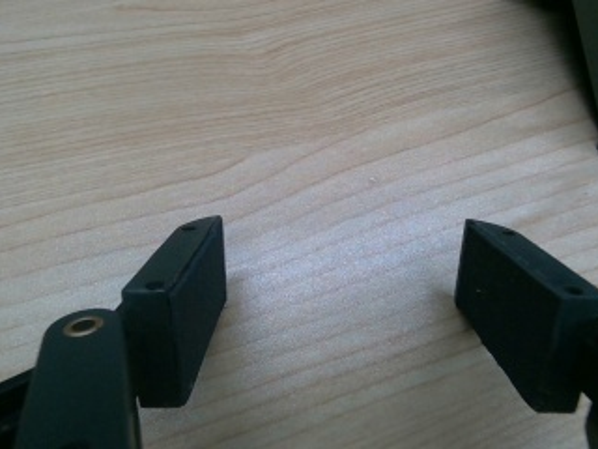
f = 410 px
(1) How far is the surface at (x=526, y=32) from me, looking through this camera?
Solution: About 16.7 centimeters from the camera.
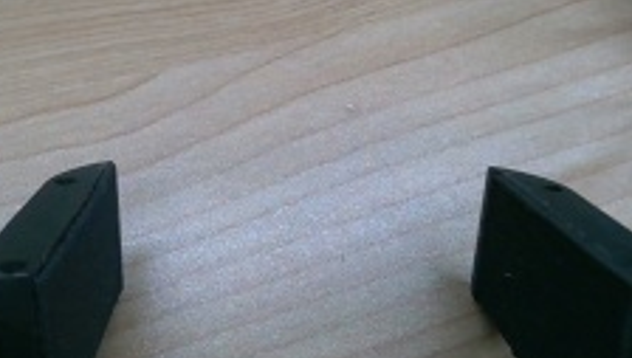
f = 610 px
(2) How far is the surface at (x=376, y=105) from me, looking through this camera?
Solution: About 13.5 centimeters from the camera.
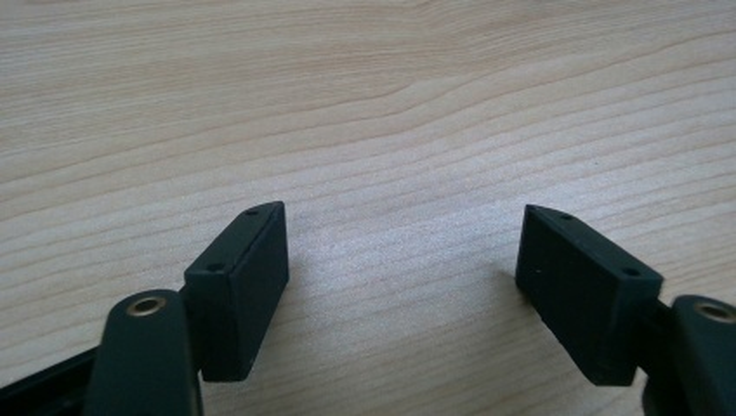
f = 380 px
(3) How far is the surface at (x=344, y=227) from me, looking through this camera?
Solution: About 12.0 centimeters from the camera.
